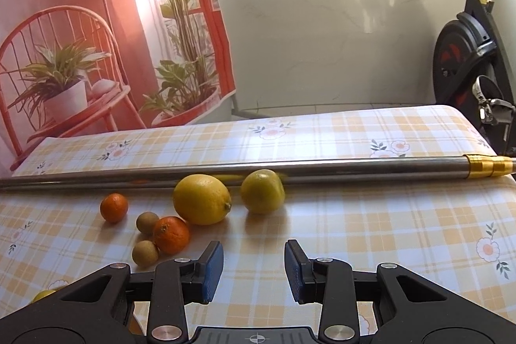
Prompt: If you cut the photo in half but wanted to keep the orange at x=172, y=236, which half would you keep, right or left?
Response: left

Prompt: Which way, right or left, would the large lemon at x=200, y=197 travel in the picture if someone kicked it straight at the metal pole at x=460, y=166?
Response: right

Prompt: To shift a zoomed-in viewing window from the metal pole at x=460, y=166 over to the large lemon at x=200, y=197, would the window move left or right?
Response: left

